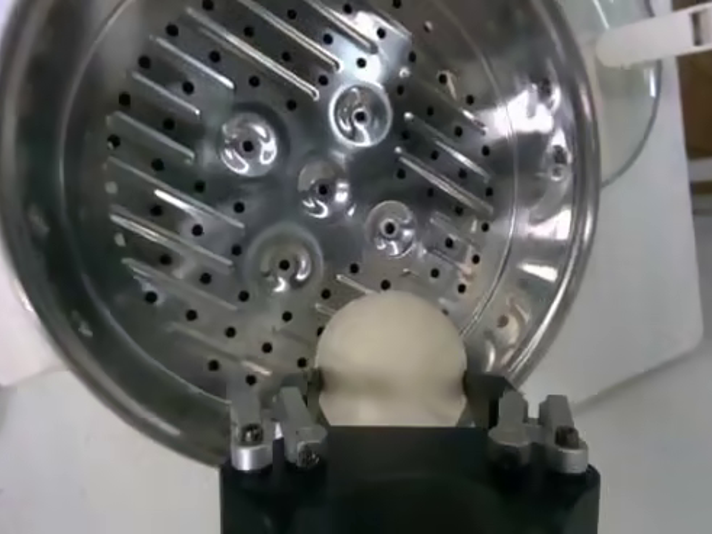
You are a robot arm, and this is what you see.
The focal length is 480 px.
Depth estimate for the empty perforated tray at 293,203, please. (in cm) 29.6 centimeters
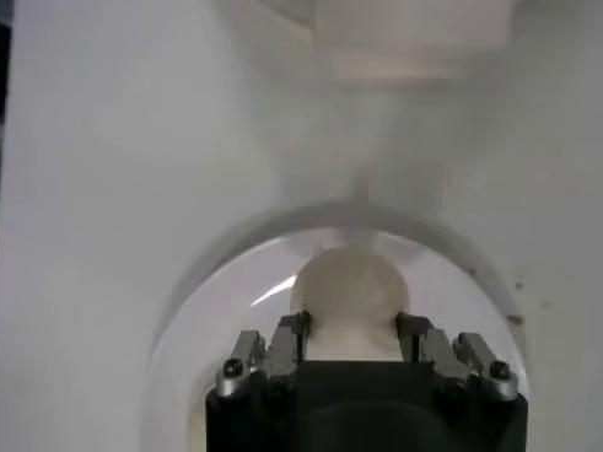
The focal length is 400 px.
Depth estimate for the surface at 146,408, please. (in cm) 33.2 centimeters
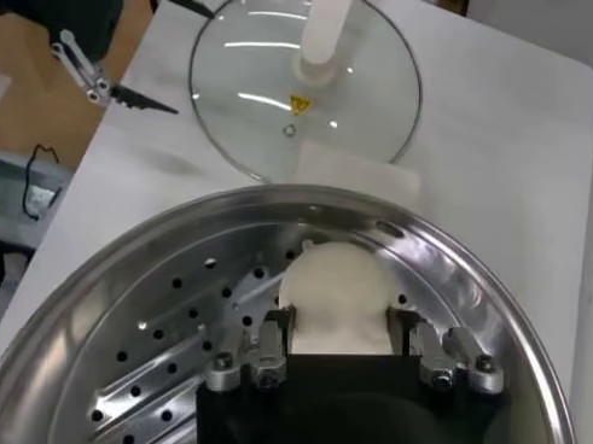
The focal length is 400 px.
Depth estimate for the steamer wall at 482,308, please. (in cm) 22.9 centimeters
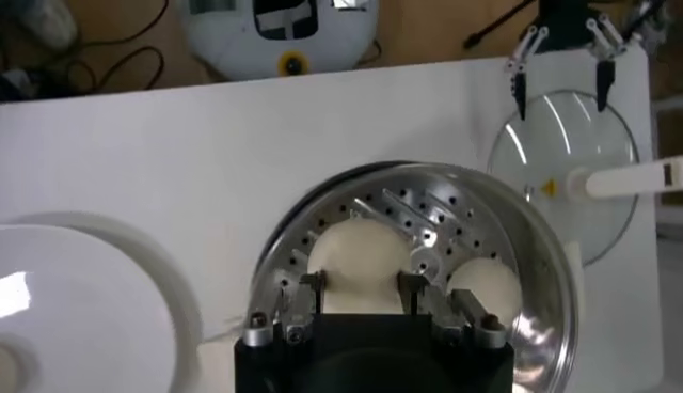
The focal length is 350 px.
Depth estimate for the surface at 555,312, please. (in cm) 32.9 centimeters
